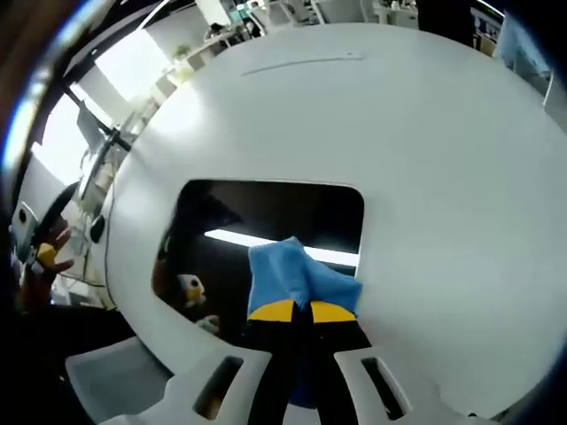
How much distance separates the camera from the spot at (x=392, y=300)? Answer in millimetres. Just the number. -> 118
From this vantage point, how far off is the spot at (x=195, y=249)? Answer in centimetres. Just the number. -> 18.1
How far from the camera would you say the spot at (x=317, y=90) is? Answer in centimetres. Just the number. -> 24.0
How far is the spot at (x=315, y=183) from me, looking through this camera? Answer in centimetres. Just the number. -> 16.9
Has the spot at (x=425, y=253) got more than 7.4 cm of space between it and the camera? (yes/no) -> Yes.
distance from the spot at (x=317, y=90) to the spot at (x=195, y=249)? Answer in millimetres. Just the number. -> 278
